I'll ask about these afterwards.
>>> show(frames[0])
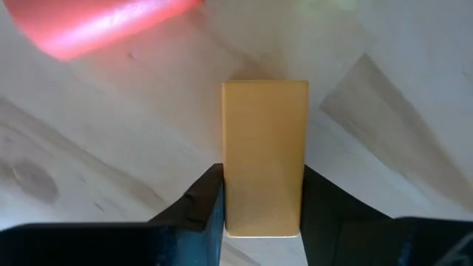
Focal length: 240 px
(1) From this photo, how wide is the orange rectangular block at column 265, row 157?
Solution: 28 millimetres
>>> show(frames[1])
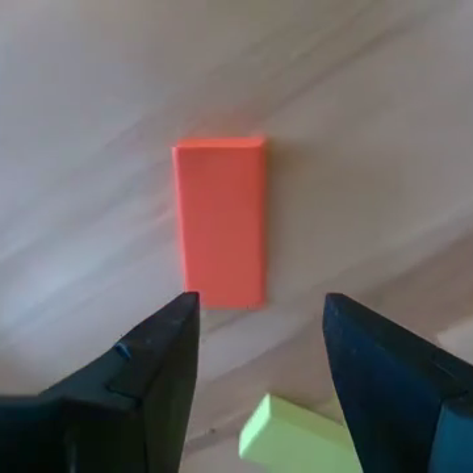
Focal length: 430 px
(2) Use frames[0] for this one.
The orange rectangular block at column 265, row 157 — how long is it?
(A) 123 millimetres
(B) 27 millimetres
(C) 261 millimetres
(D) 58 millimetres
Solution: (D)
